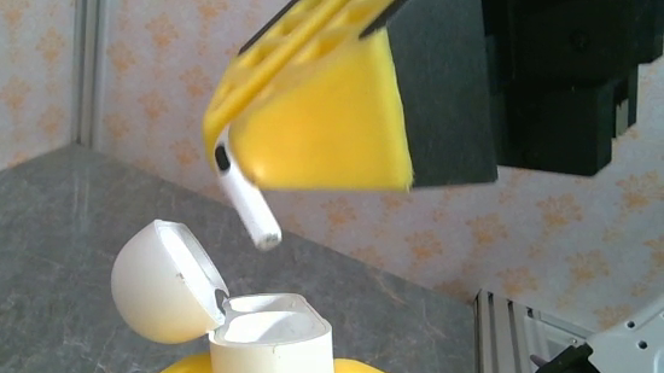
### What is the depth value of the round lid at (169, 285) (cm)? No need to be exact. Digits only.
7

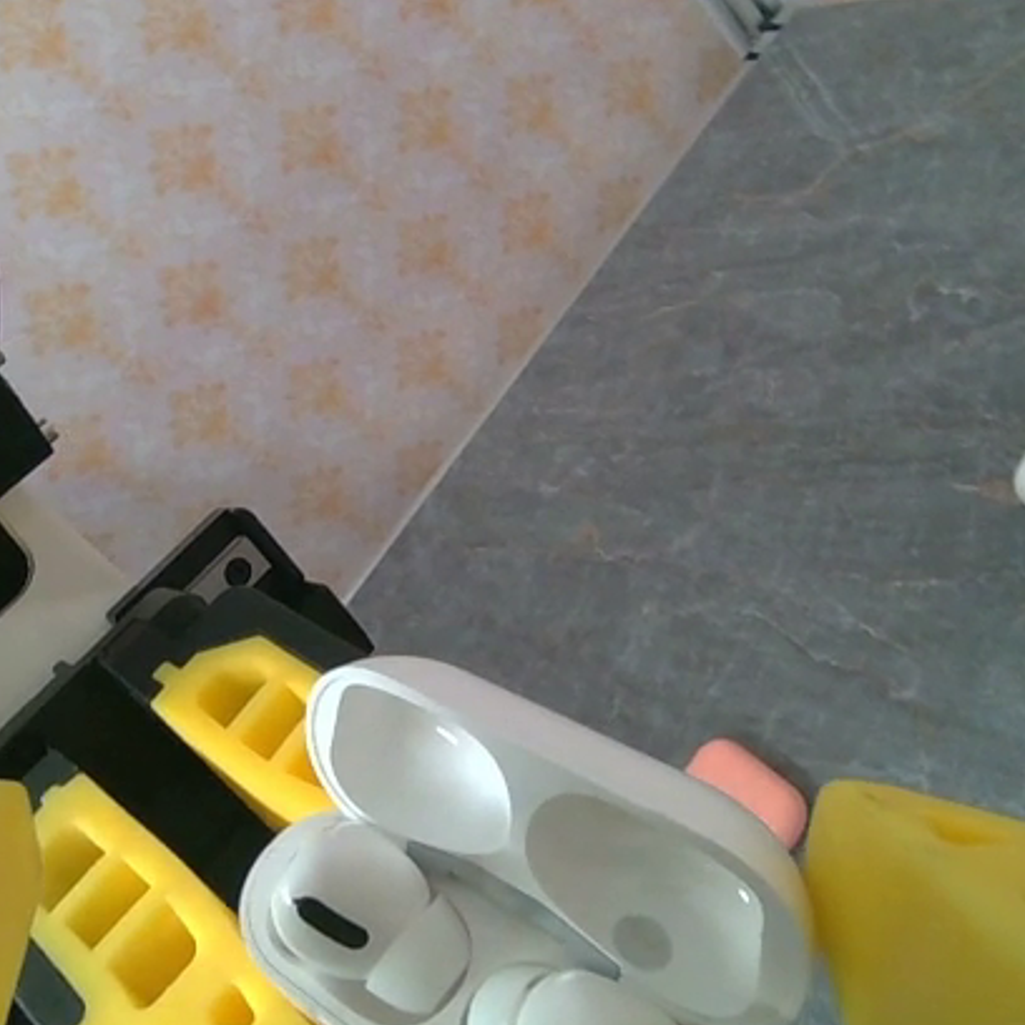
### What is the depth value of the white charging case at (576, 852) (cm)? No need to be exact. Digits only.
10

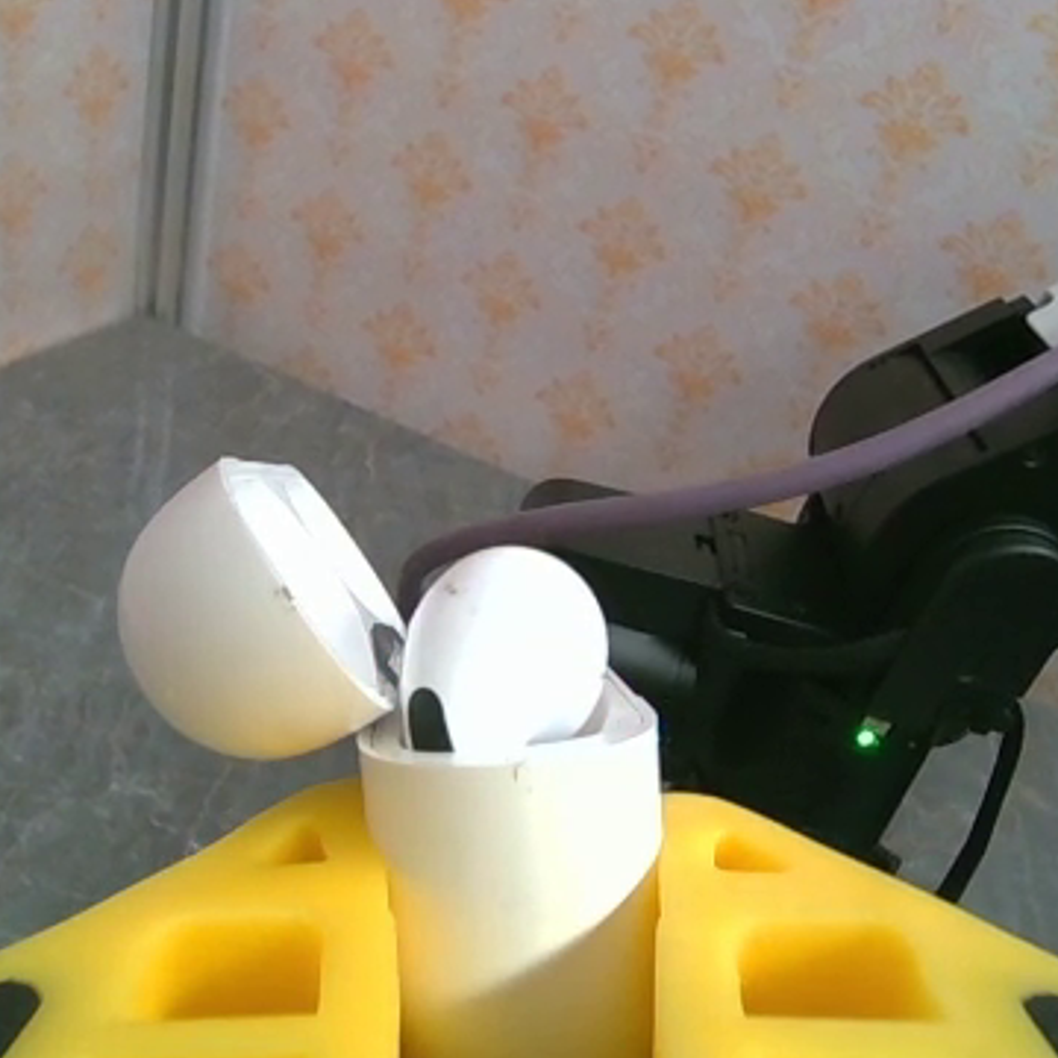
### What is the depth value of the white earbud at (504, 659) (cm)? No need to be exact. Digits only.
8

